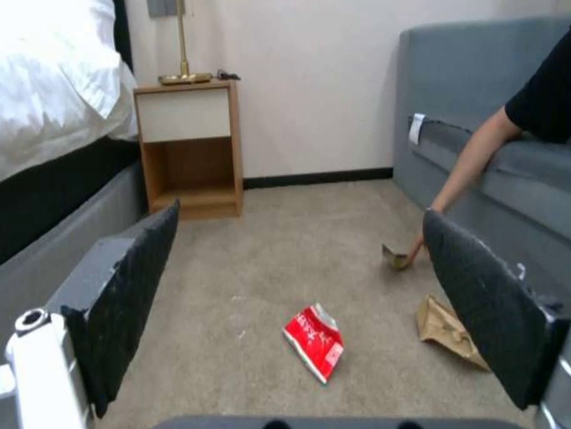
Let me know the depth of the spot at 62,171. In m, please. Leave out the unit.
0.878

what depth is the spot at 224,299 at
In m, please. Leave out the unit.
0.894

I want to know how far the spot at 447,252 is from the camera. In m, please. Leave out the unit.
0.129

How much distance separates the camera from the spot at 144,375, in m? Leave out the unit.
0.678

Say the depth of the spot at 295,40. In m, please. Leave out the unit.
1.527

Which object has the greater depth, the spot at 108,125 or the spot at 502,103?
spot at 502,103

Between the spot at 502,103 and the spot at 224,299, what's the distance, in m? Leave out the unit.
1.439

